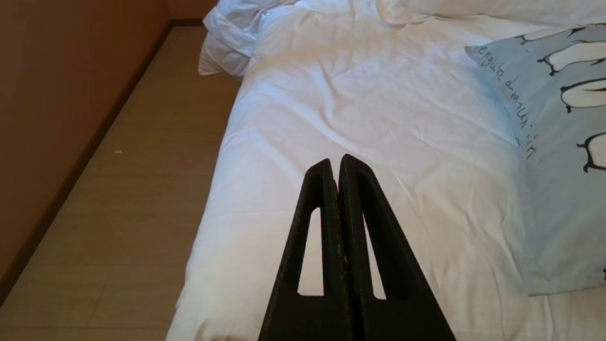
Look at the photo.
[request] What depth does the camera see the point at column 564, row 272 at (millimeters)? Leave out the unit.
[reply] 411
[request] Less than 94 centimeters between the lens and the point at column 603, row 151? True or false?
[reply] true
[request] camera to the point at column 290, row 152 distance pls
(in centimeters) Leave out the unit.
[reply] 65.5
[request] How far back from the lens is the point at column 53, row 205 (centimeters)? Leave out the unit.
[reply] 138.3
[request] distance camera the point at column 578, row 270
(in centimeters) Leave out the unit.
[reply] 41.0
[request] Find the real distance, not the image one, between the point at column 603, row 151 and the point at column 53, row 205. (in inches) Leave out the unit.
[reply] 59.8
